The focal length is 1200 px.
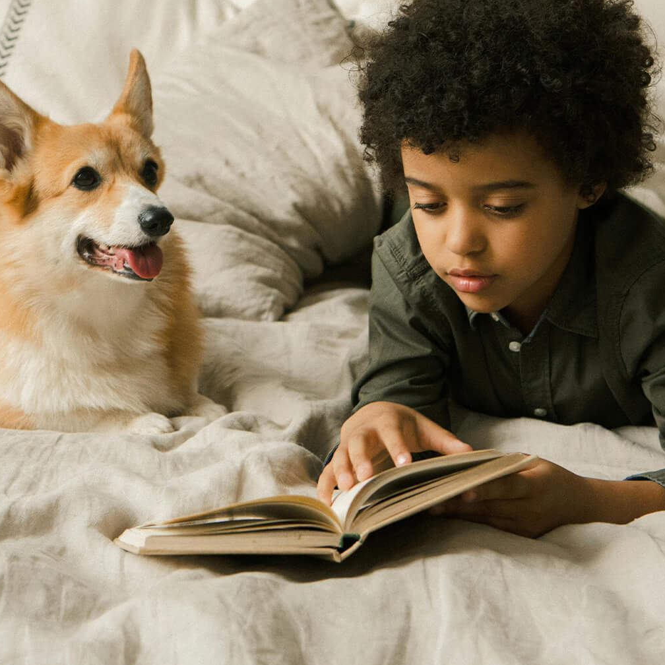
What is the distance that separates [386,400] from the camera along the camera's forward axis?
45.4 inches

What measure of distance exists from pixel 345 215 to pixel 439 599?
87 cm

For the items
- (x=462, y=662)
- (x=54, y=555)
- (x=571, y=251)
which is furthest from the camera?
(x=571, y=251)

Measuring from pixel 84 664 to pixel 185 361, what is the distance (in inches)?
21.3

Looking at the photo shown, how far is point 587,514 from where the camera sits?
3.11ft

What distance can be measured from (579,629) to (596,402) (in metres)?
0.45

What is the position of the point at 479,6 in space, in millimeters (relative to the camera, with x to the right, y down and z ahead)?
(127, -282, 1020)

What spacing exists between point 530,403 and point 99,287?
44 cm

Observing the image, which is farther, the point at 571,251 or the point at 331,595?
the point at 571,251

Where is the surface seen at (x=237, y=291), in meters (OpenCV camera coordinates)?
(-0.11, -0.05, 1.46)

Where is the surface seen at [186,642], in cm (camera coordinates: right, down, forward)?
(-9, 19, 75)

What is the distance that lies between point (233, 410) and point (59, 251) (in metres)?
0.26

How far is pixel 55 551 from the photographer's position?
2.96 ft

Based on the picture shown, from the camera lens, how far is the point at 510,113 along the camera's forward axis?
1.00 metres

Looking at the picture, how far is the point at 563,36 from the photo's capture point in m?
1.00

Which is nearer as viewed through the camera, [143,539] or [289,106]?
[143,539]

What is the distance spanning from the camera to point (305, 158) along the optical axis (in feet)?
5.20

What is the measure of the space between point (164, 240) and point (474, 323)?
0.33 m

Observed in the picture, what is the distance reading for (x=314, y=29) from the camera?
67.6 inches

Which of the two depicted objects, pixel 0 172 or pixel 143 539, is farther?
pixel 0 172

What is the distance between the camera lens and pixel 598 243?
112cm

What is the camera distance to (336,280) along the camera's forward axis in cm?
167

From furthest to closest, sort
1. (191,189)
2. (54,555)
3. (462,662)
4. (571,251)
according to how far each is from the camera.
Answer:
1. (191,189)
2. (571,251)
3. (54,555)
4. (462,662)
